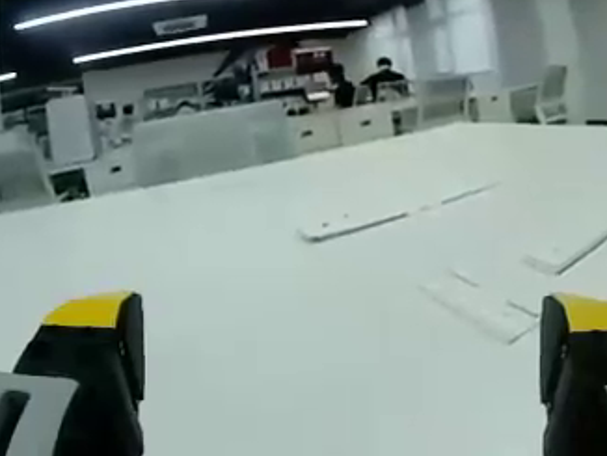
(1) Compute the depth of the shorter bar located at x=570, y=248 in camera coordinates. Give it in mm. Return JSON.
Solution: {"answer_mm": 274}
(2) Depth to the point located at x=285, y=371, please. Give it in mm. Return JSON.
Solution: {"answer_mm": 234}
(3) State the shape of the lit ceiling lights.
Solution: They are long, thin and straight.
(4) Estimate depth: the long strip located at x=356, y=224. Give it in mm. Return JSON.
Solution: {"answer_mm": 470}
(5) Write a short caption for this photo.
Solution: A gripper above white pieces on a white table in an office.
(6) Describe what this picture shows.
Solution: Two black and yellow gripper fingers reach over a white tabletop with a few flat white pieces on it, in an office with desks, chairs and people in the background.
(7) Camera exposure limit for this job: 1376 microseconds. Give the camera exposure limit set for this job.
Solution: The camera exposure limit is 1376 microseconds.
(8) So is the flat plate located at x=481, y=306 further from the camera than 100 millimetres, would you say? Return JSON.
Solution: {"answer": true}
